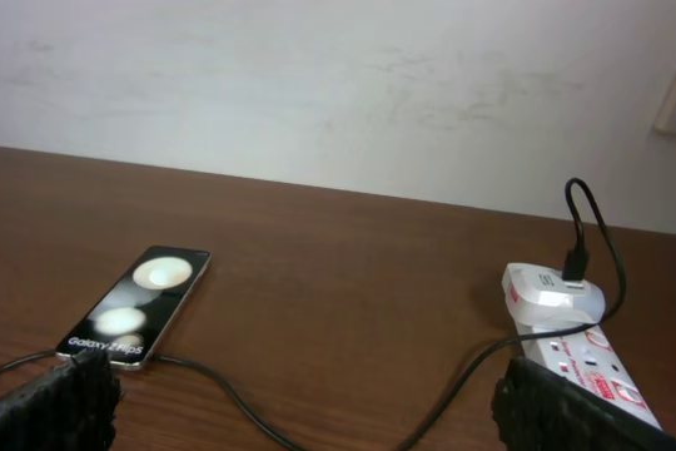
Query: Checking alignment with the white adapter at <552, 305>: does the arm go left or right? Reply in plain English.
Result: My answer: right.
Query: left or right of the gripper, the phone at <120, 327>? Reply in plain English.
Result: For the phone at <120, 327>, it's left.
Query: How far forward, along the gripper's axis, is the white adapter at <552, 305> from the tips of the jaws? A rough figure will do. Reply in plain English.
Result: 199 mm more.
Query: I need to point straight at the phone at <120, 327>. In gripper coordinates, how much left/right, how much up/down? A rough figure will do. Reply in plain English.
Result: Move the gripper 156 mm left and 142 mm down.
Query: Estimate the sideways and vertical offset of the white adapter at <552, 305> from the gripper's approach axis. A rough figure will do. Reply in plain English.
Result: You'd move 194 mm right and 123 mm down.
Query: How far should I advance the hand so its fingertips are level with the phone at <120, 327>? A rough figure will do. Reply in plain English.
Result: 192 mm.
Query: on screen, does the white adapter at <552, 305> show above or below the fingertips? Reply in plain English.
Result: The white adapter at <552, 305> appears above the fingertips in the 2D image.
